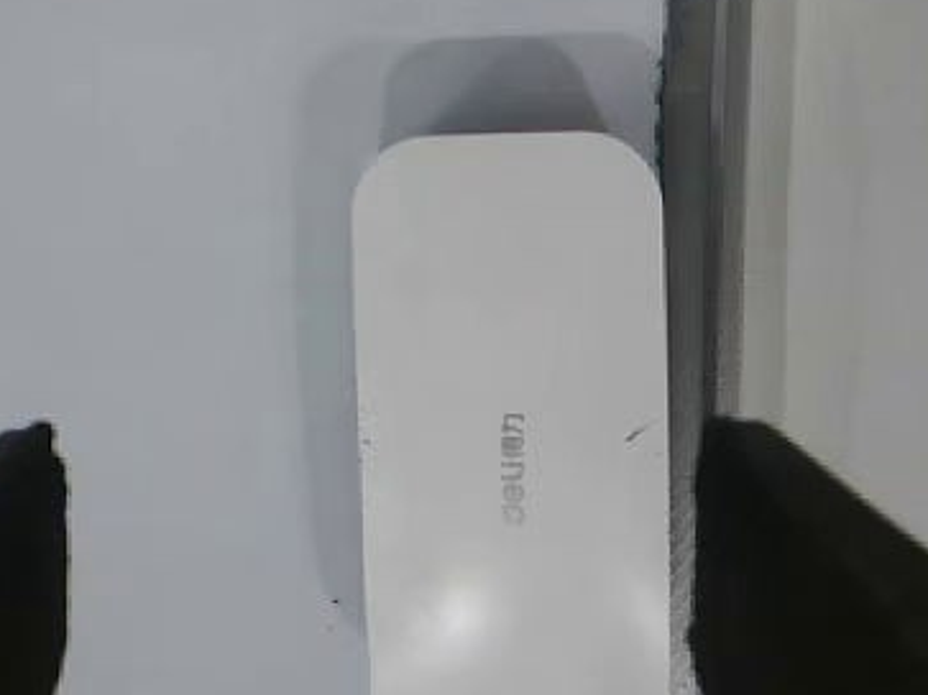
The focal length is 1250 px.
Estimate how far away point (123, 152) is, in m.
0.280
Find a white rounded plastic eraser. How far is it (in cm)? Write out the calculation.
Pixel: (512, 320)
Edge pixels: (362, 458), (666, 447)
Apparent size = sqrt((666 - 362)^2 + (458 - 447)^2) = 304 px
Actual size: about 6.6 cm
Depth = focal length * actual size / apparent size = 1250 * 6.6 / 304 = 27.1 cm
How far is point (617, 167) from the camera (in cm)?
25.7
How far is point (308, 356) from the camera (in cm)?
28.1
